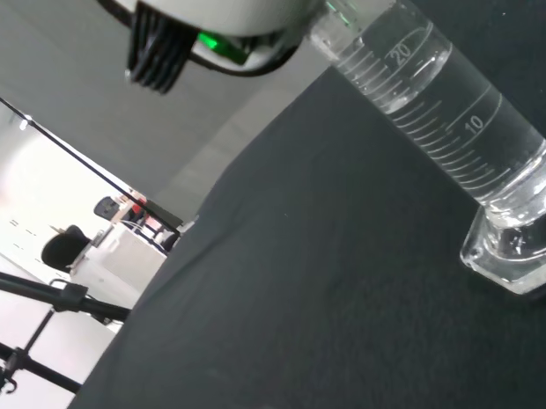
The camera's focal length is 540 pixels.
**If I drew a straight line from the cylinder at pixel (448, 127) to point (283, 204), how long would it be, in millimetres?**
311 mm

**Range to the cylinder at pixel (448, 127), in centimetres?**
15.0 cm

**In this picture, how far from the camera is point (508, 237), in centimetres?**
16.6 cm

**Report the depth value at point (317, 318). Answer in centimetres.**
25.9 cm

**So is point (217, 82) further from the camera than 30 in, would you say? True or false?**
True

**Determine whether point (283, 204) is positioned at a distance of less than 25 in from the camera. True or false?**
True

